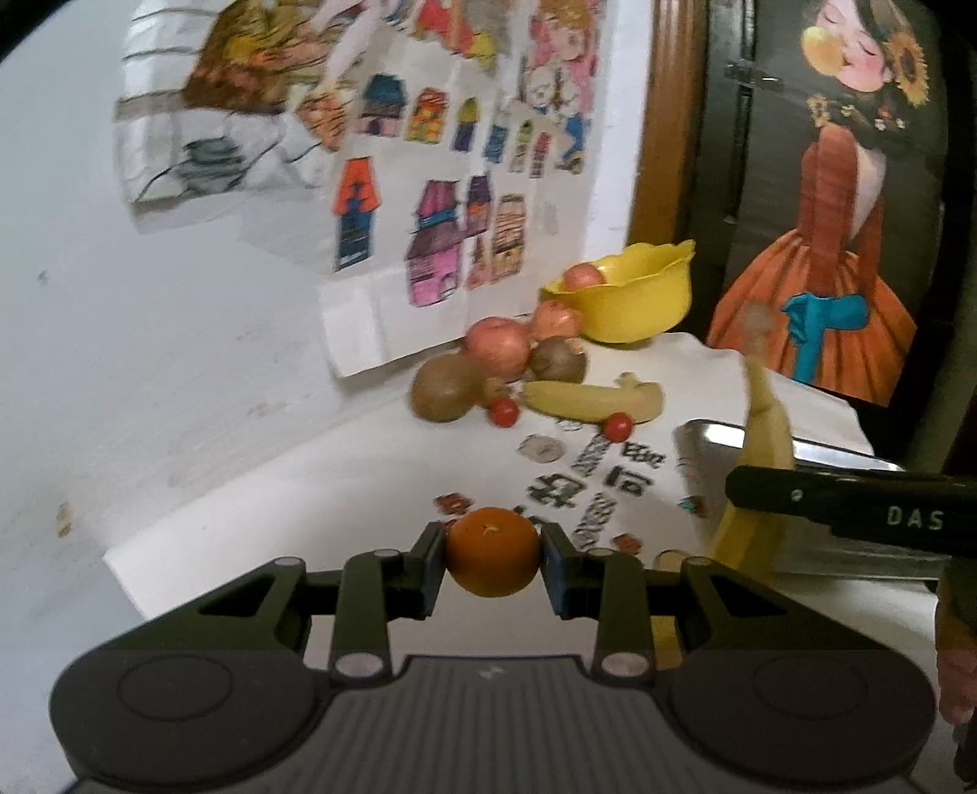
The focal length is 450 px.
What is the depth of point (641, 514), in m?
0.286
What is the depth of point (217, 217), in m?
0.191
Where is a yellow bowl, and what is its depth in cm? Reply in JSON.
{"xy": [629, 300], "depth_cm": 52.2}
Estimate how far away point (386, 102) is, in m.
0.253
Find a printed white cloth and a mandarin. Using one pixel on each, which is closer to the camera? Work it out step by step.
Printed white cloth: pixel (367, 465), depth ~ 29.3 cm
Mandarin: pixel (492, 553), depth ~ 13.4 cm
Compare the depths: 13.4 < 29.3
Closer: mandarin
